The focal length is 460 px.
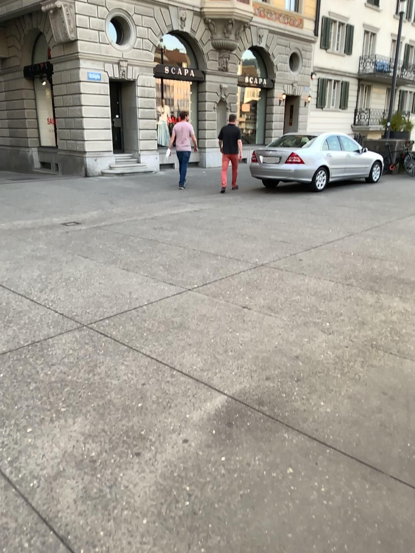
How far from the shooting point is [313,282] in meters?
4.46

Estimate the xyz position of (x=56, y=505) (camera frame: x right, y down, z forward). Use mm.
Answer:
(-604, 915, 1826)

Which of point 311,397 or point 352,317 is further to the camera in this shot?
point 352,317

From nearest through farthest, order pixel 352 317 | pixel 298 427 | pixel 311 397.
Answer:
pixel 298 427 < pixel 311 397 < pixel 352 317

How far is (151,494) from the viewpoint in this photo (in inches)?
73.8

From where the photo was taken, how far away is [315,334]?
3.33 m

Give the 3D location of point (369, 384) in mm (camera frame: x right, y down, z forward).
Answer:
(935, 636, 2668)

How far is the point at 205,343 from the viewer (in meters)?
3.21

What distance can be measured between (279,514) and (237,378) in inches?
40.7

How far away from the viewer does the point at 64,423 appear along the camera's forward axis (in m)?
2.33

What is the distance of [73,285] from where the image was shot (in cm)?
441

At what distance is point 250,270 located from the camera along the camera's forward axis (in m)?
4.88

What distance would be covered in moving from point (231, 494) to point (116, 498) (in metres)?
0.46

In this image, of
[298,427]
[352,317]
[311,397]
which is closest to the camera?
[298,427]

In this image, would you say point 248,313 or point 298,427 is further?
point 248,313

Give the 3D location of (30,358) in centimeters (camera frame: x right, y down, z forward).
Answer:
(-116, 55, 300)

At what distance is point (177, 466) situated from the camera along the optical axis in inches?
79.8

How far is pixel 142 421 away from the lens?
235 centimetres

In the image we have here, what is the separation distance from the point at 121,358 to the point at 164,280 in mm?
1632

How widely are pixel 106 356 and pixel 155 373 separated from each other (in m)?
0.42

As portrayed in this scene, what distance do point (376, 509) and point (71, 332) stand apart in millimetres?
2338

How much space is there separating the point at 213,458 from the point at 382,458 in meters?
0.76
